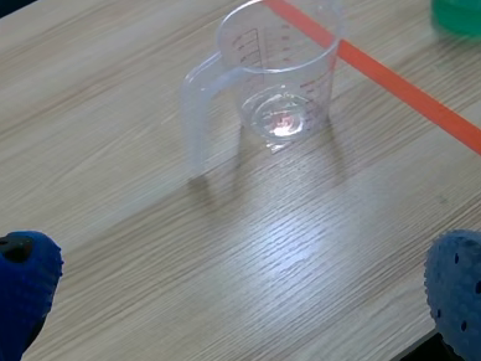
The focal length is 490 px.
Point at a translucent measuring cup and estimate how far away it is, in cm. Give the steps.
Position in the image: (277, 71)
Opposite edges: (182, 103), (336, 48)
Size in the image = √((336 - 182)² + (103 - 48)²) = 164 px
Actual size ≈ 11.3 cm
Depth = focal length × actual size / size in the image = 490 × 11.3 / 164 = 33.8 cm
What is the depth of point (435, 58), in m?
0.420
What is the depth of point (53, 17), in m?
0.584
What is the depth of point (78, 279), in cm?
36.2
